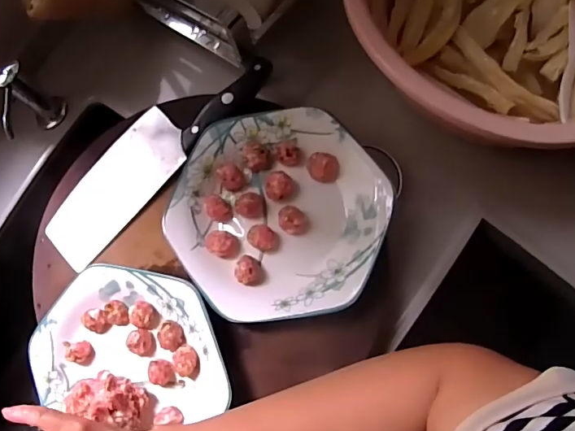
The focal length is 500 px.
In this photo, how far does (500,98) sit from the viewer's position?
0.46m

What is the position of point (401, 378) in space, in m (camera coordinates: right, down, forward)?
(0.076, 0.106, 0.312)

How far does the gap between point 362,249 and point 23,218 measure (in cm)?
43.6

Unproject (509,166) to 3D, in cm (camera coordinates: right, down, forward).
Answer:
(24.2, -5.7, 50.8)

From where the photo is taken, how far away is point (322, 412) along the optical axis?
311 mm

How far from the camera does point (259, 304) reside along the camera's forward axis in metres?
0.45

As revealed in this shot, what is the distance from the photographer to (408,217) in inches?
21.30

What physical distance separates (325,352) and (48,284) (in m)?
0.30

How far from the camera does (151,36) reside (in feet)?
1.95

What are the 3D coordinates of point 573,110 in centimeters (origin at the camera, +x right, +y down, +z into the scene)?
(30.0, -11.5, 45.6)

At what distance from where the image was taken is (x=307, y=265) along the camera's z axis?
0.46 meters

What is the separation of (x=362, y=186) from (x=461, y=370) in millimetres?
213

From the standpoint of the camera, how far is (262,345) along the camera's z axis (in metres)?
0.46

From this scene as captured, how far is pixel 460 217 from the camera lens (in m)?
0.51

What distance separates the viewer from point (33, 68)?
570 millimetres

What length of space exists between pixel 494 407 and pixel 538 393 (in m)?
0.03
